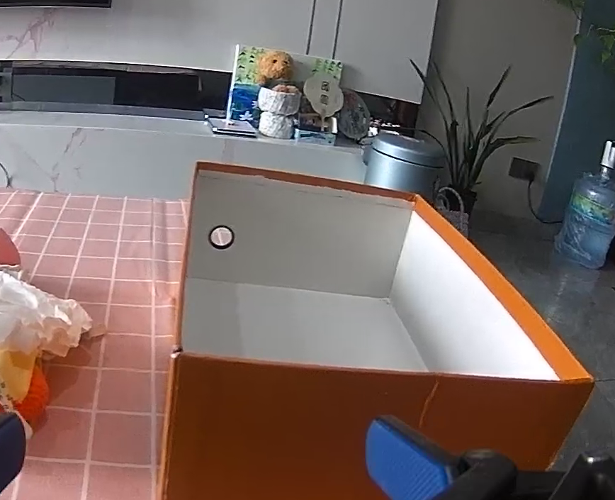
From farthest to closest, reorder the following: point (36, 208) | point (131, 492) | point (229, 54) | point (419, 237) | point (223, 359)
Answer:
point (229, 54)
point (36, 208)
point (419, 237)
point (131, 492)
point (223, 359)

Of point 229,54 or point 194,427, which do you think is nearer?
point 194,427

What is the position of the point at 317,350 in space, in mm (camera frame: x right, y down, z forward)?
(8, 79, 420)

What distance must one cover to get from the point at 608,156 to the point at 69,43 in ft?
7.21

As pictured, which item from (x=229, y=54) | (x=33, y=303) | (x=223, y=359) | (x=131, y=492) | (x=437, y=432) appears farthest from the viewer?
(x=229, y=54)

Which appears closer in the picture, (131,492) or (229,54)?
(131,492)

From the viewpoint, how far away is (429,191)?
62.79 inches

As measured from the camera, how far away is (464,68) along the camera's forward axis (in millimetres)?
1956

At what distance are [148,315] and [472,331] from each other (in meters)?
0.26

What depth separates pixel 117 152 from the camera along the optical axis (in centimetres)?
153.7

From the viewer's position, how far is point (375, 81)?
1.89 m

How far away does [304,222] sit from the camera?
48.3cm

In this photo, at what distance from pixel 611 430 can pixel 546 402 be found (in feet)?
3.71

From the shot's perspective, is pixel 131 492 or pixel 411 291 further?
pixel 411 291

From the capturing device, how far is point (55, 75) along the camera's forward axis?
1620mm

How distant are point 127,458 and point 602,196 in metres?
2.29

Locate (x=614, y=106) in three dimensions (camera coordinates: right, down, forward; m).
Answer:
(1.458, -0.673, 2.116)

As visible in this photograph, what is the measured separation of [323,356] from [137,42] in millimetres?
1573

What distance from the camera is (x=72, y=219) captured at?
575mm

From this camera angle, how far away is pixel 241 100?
1789 mm

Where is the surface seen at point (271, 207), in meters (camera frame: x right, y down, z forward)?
(-0.032, -0.038, 0.472)

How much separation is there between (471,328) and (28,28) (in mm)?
1760

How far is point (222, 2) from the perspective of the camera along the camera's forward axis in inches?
65.27
